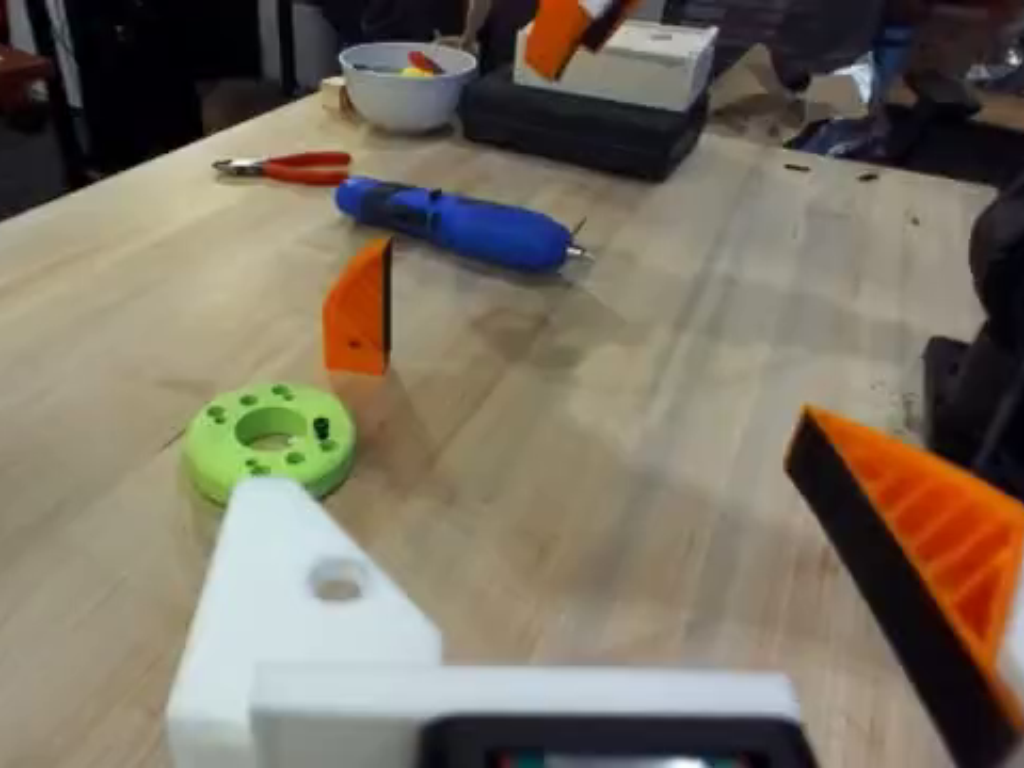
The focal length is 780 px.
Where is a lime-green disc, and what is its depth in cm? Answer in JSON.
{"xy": [274, 429], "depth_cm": 43.3}
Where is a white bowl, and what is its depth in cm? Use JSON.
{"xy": [406, 105], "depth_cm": 82.5}
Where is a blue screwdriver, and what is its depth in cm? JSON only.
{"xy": [506, 235], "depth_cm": 58.9}
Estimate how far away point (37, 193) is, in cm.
295.8
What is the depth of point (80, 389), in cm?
46.8
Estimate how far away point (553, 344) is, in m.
0.530
